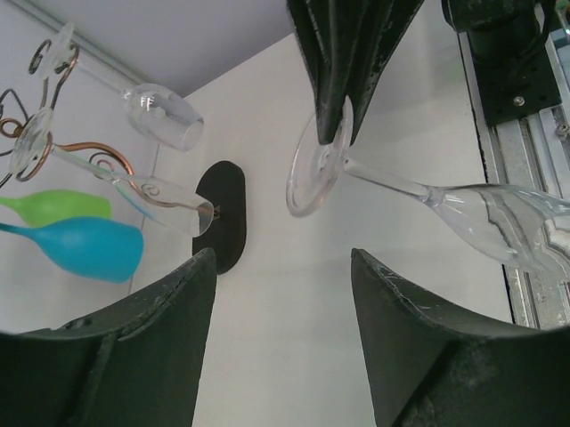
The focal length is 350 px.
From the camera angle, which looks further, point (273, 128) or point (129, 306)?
point (273, 128)

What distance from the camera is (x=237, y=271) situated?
575 millimetres

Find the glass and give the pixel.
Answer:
(419,189)

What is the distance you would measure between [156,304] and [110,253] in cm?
38.4

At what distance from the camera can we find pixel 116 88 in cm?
86.3

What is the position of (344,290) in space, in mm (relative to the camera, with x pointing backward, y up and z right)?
(-447, -98, 73)

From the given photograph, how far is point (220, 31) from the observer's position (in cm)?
76.7

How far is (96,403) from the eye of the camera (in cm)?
6.1

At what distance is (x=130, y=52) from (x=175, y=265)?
53.8cm

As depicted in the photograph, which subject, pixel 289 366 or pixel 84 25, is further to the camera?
pixel 84 25

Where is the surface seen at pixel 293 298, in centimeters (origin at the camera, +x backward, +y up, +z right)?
(-49.1, -11.9, 0.8)

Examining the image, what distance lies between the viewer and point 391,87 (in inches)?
19.86

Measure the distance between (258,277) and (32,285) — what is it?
1.474 ft

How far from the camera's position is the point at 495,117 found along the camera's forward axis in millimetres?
389

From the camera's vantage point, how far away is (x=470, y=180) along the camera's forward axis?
395 millimetres

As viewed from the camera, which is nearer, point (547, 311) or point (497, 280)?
point (547, 311)

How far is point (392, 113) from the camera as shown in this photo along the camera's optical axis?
0.489 metres

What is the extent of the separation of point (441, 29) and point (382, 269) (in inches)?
19.60
